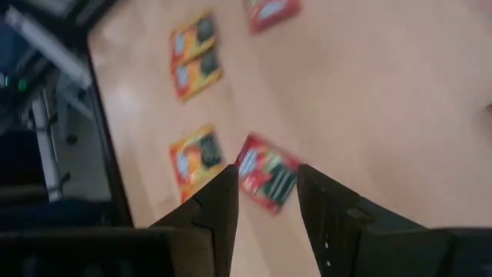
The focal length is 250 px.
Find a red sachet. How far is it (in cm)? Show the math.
Location: (266, 178)
Edges: (238, 158), (291, 190)
Size in pixels = √((291 − 238)² + (190 − 158)²) = 62 px
True size ≈ 7.4 cm
Depth = focal length × true size / size in pixels = 250 × 7.4 / 62 = 29.8 cm
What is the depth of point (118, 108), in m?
0.421
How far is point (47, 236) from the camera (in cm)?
3.4
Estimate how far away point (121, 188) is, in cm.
39.6
